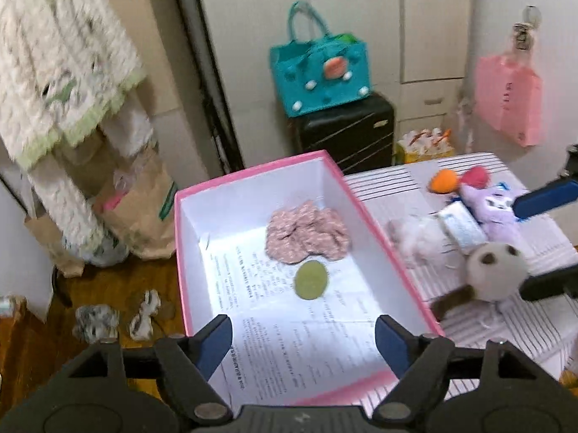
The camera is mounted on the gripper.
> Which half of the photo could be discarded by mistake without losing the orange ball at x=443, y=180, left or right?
Left.
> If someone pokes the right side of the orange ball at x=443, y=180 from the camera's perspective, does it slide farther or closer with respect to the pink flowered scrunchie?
Closer.
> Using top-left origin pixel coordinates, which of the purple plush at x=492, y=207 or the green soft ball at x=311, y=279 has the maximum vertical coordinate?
The green soft ball.
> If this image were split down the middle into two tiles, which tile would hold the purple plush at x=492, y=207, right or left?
Right.
